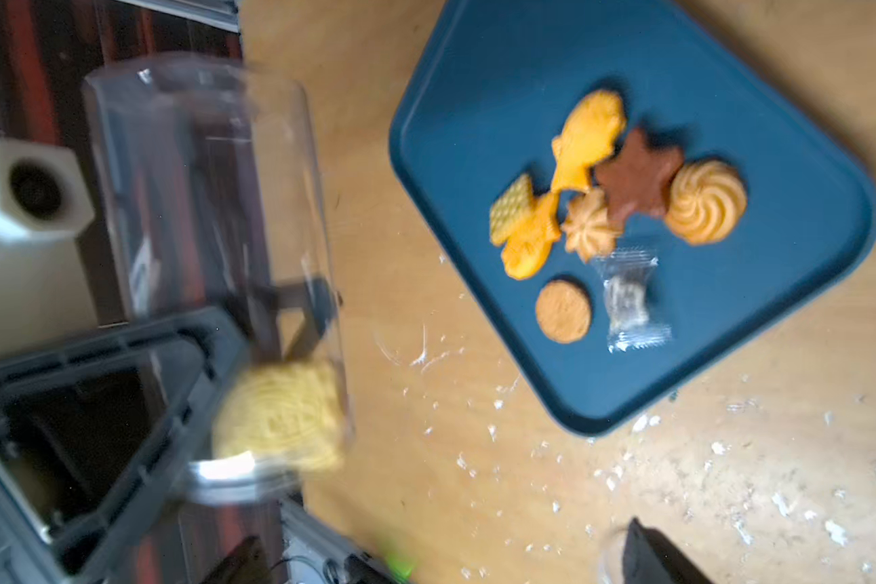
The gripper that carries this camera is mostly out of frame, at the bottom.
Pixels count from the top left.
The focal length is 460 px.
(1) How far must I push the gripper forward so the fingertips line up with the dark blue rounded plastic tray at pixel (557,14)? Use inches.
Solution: Roughly 11.1 in.
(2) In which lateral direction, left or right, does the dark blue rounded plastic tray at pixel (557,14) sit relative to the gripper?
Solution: The answer is right.
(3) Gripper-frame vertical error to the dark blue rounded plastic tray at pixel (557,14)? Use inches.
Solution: Go 4.3 in up.
